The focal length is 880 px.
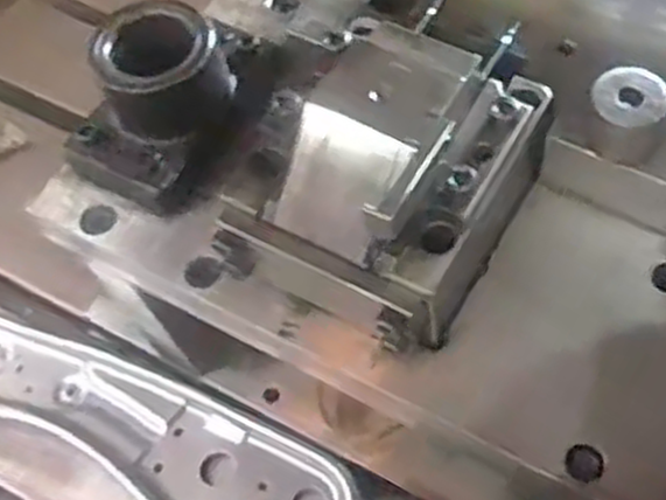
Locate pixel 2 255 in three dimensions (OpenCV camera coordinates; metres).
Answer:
(-0.296, 0.004, 0.860)

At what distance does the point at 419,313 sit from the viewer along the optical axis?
17.38 inches

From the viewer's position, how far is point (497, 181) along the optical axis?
457mm

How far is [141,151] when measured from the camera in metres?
0.543

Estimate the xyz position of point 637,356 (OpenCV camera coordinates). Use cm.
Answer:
(17.5, 6.2, 49.1)

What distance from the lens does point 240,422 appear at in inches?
28.03

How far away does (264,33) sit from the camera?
0.618 meters

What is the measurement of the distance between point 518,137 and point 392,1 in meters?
0.146

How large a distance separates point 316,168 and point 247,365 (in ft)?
0.922

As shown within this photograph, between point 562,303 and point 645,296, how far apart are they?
4.9 centimetres

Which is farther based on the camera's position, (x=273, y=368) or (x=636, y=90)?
(x=273, y=368)

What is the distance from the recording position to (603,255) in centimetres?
50.9

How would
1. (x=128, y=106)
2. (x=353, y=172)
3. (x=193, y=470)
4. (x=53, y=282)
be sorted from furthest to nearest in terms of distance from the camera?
(x=53, y=282), (x=193, y=470), (x=128, y=106), (x=353, y=172)

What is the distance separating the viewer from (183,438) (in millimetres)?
710

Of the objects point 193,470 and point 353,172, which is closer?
point 353,172

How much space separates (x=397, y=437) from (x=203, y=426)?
169 mm

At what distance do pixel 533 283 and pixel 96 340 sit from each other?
1.433ft

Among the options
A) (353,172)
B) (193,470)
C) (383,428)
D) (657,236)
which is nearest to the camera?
(353,172)

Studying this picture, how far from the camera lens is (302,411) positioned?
68.9 cm

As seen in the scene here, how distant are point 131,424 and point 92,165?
0.254 meters

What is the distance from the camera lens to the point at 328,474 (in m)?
0.678

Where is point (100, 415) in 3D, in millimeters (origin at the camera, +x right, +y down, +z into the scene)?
(-178, 129, 730)
